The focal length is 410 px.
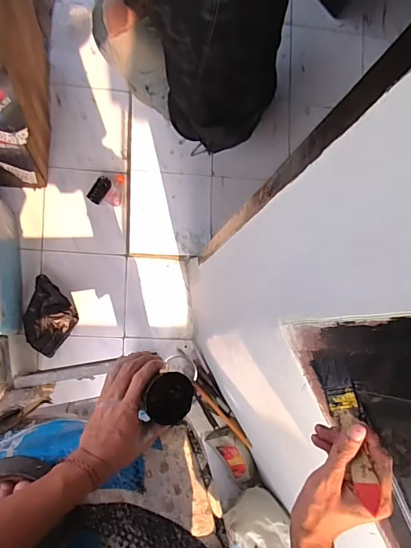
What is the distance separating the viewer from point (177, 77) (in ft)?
4.049

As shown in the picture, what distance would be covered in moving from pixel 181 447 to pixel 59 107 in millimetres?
1392

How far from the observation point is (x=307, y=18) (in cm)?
175.8

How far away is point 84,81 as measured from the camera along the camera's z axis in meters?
1.540

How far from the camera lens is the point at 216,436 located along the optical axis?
135.8 cm

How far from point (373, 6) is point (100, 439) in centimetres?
188.8

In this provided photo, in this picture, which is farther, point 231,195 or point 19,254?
point 231,195

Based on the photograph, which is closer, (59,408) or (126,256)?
(59,408)

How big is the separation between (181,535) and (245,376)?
0.607 m

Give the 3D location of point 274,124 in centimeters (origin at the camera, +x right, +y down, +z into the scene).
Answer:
(25.0, -53.7, 164.5)

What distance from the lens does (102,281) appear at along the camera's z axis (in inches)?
57.61

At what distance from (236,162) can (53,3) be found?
827 millimetres

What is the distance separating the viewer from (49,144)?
4.854 ft

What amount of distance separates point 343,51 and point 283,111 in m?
0.350

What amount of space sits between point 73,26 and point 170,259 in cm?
83.4

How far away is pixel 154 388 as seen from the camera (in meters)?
0.424

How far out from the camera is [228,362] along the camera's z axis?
1136mm

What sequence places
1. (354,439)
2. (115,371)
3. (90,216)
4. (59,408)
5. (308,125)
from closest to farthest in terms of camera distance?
(354,439), (115,371), (59,408), (90,216), (308,125)

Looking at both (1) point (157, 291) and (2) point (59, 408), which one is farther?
(1) point (157, 291)

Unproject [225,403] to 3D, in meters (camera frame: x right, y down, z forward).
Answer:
(0.069, 0.460, 1.392)

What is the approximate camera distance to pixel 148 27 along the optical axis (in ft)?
3.933

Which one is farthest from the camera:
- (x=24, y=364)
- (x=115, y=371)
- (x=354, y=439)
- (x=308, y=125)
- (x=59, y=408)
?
(x=308, y=125)

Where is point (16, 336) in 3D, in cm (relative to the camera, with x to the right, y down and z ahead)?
(-64.9, 21.8, 134.8)
